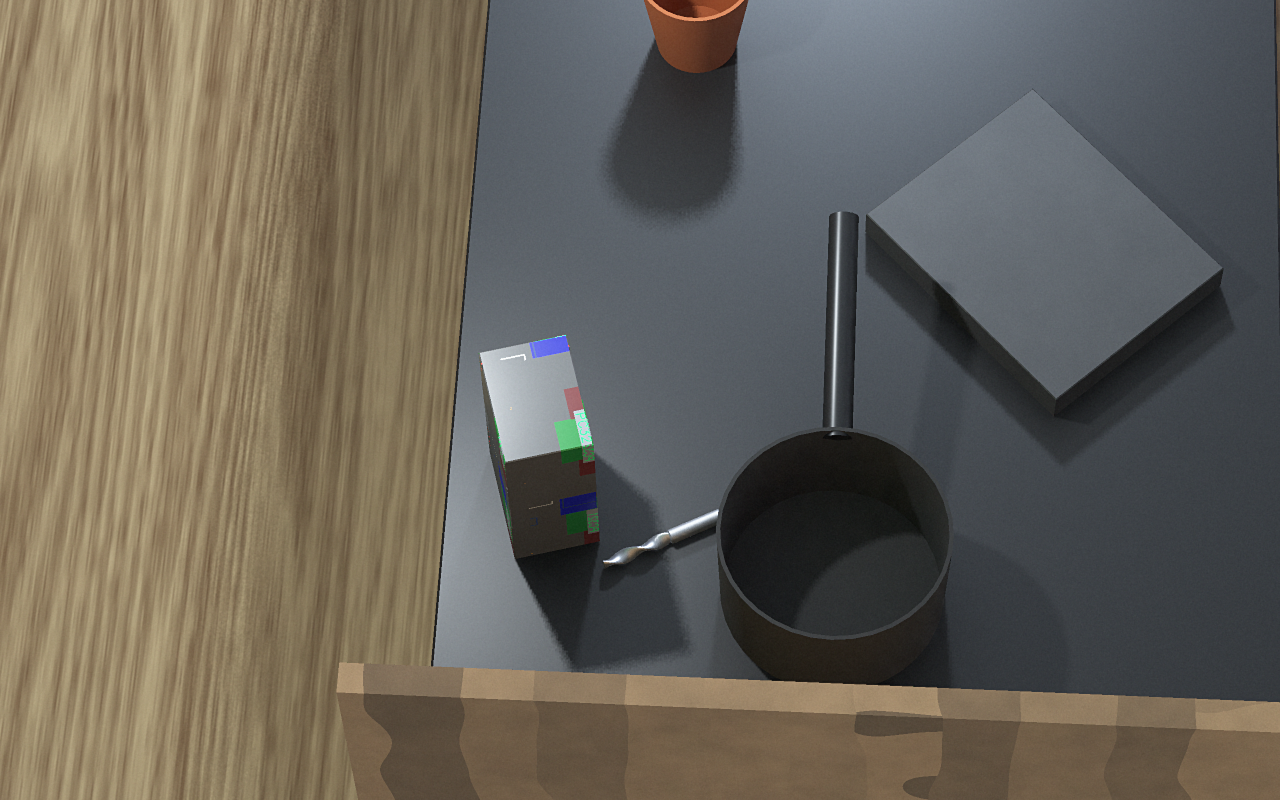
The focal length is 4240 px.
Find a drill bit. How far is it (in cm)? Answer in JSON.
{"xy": [665, 538], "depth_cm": 312.5}
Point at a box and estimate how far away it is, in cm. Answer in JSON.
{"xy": [540, 446], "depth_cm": 299.7}
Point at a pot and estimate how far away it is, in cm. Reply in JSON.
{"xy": [834, 530], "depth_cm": 313.0}
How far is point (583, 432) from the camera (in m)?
3.002
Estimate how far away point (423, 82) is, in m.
4.221
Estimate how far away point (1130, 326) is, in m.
3.180
